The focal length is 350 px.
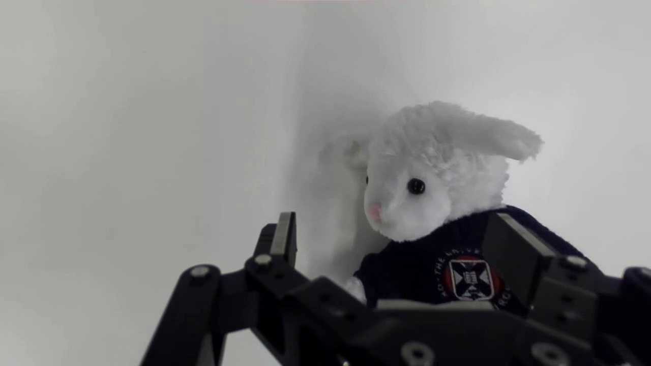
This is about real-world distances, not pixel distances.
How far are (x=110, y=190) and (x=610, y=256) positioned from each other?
51.6 centimetres

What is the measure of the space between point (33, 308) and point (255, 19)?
0.34m

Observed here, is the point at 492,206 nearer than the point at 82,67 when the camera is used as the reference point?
Yes

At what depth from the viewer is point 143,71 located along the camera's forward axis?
1.028ft

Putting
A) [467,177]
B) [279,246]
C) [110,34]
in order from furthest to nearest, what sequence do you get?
[110,34], [467,177], [279,246]

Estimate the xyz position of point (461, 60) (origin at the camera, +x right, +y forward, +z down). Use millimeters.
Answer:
(138, 340, -119)

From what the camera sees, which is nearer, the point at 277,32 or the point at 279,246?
the point at 279,246

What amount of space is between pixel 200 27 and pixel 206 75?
4.2cm

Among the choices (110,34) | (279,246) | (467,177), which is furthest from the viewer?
(110,34)

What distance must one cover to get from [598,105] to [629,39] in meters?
0.07

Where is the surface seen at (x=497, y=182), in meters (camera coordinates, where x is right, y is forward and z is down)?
(0.129, 0.254, 0.000)

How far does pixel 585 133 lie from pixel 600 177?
0.05 meters

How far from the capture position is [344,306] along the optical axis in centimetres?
8.8

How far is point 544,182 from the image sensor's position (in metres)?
0.36

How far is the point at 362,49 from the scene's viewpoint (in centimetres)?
33.0

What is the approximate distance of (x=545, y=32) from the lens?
1.132 feet

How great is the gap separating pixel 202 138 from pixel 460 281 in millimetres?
255

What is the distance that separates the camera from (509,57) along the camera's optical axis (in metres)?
0.34

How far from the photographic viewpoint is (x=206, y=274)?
0.351ft

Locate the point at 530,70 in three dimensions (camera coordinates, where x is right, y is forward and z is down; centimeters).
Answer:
(20.9, 34.7, -11.2)

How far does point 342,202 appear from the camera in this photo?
0.34m

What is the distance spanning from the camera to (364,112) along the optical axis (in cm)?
33.6

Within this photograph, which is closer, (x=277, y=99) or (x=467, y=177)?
(x=467, y=177)
